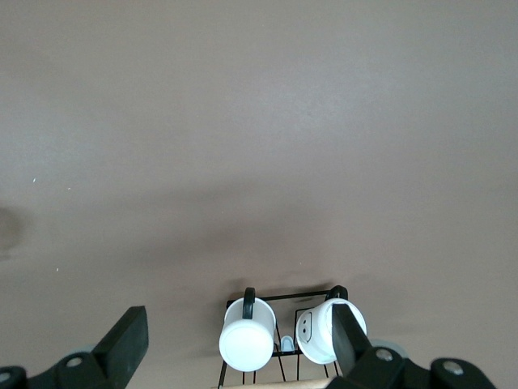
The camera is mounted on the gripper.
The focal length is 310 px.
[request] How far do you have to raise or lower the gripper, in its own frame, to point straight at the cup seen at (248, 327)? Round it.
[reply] Down 0.18 m
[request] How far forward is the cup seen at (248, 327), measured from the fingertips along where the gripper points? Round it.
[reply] Around 0.31 m
